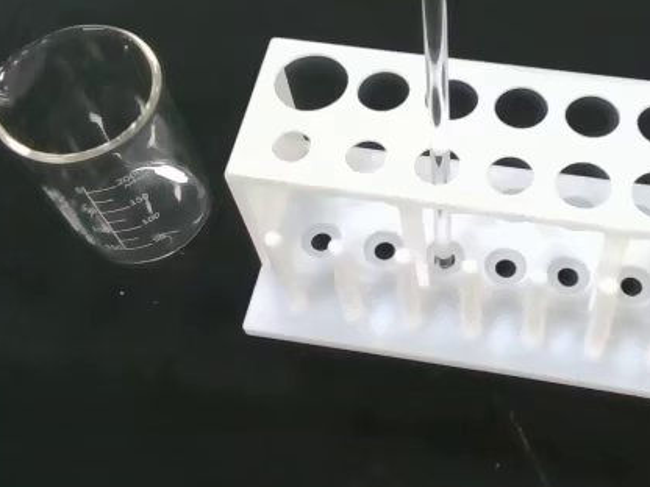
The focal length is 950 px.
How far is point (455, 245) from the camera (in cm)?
44.0
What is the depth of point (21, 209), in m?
0.468
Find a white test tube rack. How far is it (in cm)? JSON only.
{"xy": [528, 216], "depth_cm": 35.6}
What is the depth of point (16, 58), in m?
0.398
